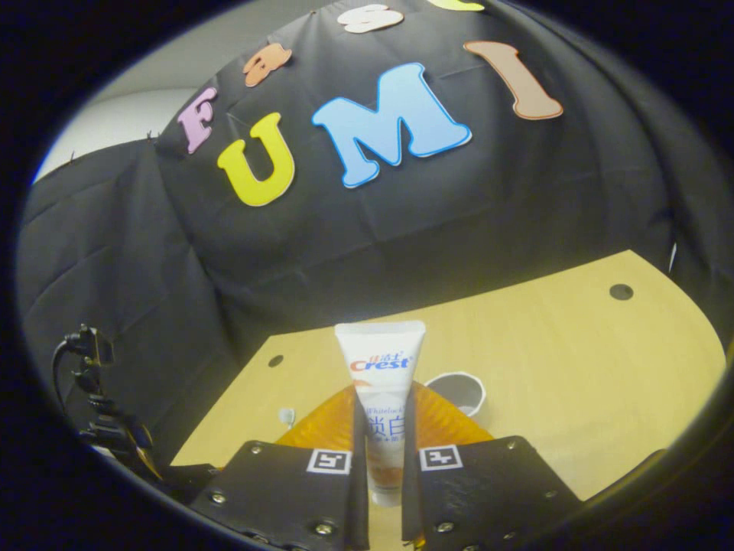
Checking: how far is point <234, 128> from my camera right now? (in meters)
0.698 m

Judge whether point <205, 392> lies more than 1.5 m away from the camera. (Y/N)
N

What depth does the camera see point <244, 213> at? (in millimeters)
812 mm

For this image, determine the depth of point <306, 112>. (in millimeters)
599 mm

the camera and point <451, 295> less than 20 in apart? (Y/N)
N

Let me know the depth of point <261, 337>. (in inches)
39.2 in

